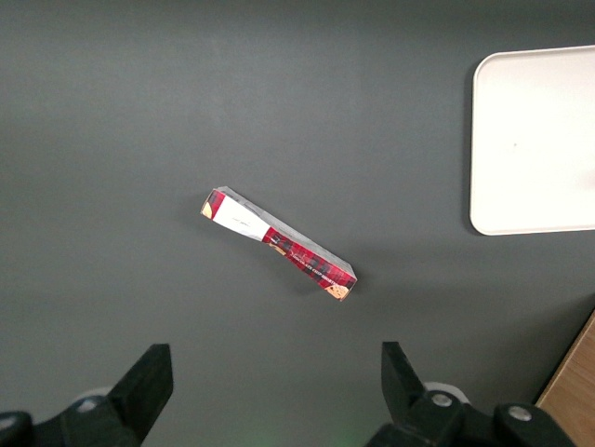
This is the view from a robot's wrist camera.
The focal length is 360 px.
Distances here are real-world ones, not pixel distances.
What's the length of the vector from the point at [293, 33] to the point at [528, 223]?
464 mm

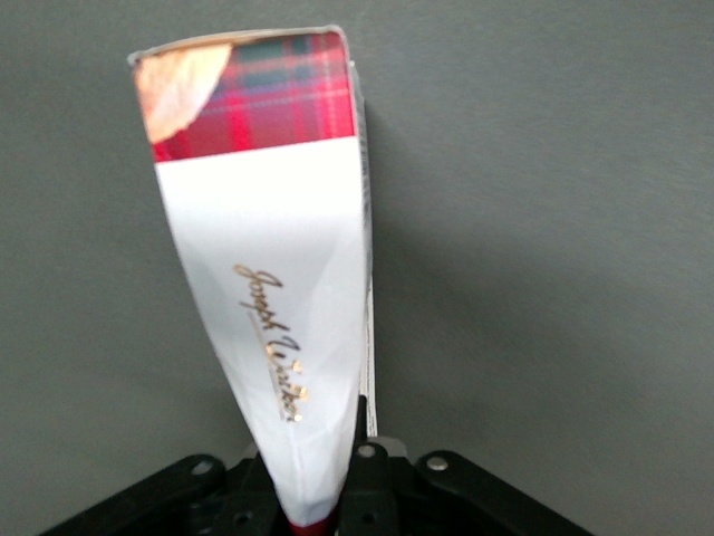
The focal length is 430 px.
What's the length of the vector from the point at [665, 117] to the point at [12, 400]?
301 mm

